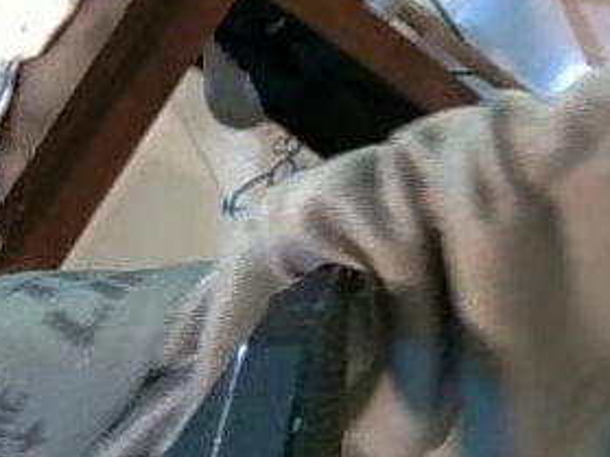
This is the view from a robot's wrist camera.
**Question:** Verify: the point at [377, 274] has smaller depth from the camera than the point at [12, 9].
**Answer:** Yes

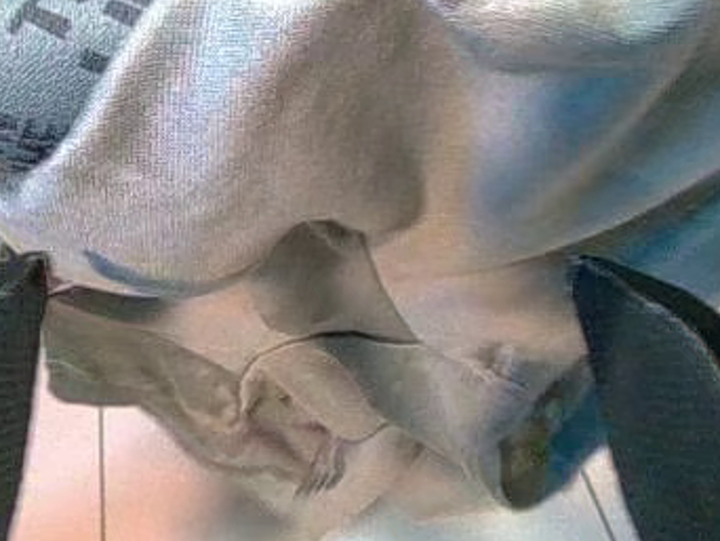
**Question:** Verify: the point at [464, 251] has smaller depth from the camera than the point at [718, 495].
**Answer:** No

